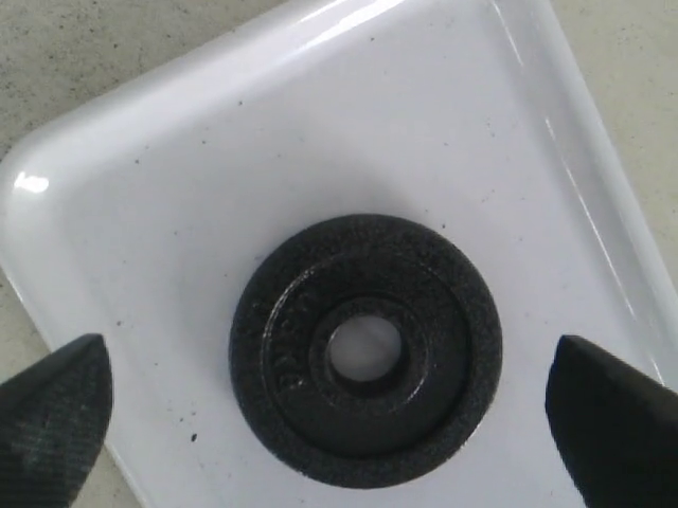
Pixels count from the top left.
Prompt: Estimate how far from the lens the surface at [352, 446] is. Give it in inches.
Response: approx. 7.0 in

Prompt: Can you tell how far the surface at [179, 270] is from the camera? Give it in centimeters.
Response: approx. 18.1 cm

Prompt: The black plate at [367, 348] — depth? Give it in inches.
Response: approx. 7.3 in

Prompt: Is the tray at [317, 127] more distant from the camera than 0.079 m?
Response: yep

